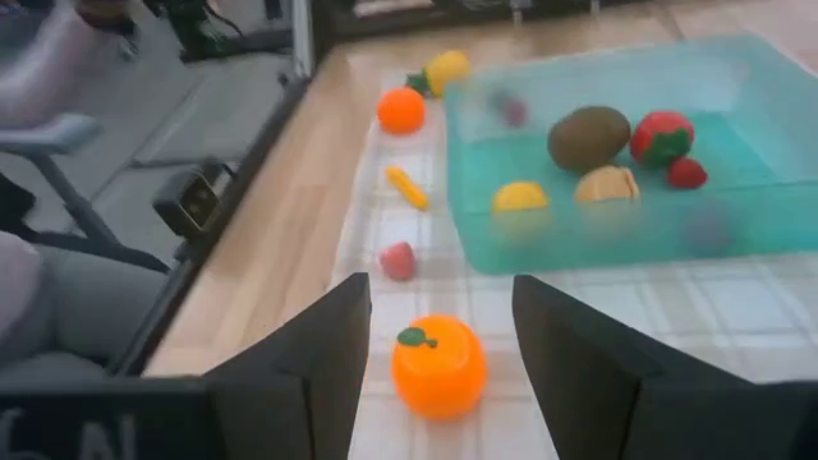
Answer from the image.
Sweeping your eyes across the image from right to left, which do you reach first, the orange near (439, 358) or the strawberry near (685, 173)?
the strawberry
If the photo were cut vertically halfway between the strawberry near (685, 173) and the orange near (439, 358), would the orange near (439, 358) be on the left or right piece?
left
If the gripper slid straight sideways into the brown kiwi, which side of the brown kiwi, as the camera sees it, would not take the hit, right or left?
right
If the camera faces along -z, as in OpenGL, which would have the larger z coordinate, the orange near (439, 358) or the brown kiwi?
the orange
